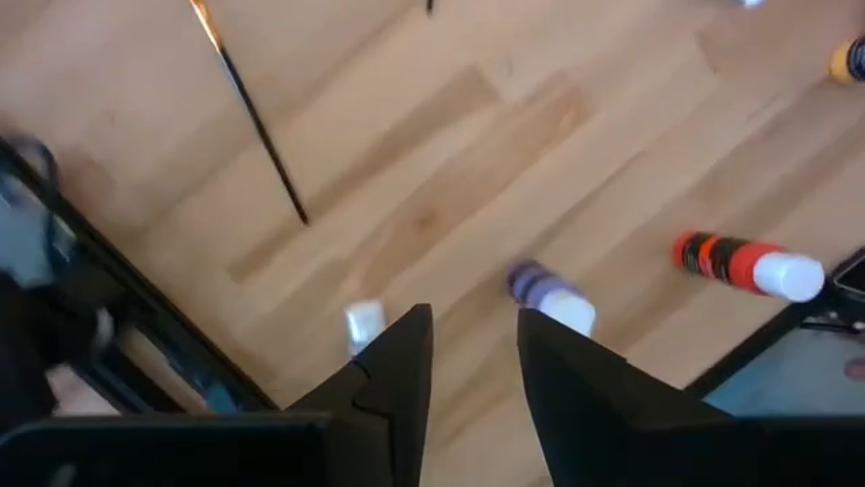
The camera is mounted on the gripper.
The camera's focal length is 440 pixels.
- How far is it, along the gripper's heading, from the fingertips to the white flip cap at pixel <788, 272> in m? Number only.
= 0.138
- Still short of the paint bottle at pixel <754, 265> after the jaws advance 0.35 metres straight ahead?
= No.
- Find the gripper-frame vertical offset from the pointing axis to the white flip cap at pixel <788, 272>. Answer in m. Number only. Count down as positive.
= 0.045
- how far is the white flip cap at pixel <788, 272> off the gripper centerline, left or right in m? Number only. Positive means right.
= 0.196
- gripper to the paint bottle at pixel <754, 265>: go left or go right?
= right
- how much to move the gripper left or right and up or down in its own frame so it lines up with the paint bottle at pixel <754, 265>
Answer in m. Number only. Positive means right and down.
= (0.189, 0.048)
